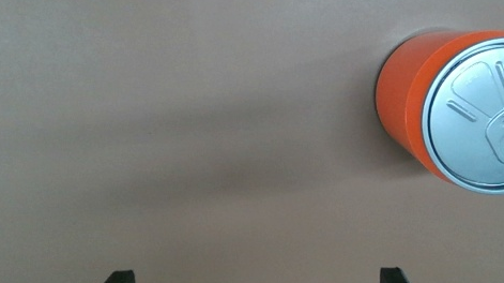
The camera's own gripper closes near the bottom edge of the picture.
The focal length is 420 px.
Is the orange can seen at (480, 108) inside 30 inches of the manipulator's finger tips?
(1) No
(2) Yes

(2) Yes

